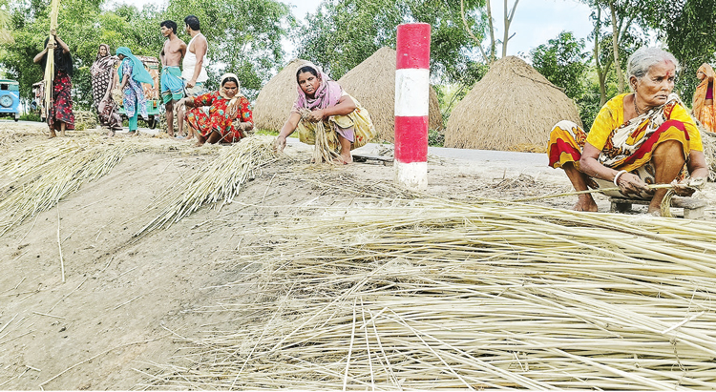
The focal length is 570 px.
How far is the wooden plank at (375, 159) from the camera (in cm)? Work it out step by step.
Edge pixels: (352, 156), (393, 162)
Physical size ≈ 36.4 cm
Apparent size = sqrt((393 - 352)^2 + (162 - 156)^2) = 41 px
Distance from the camera = focal length * physical size / apparent size = 570 * 36.4 / 41 = 506.0 cm
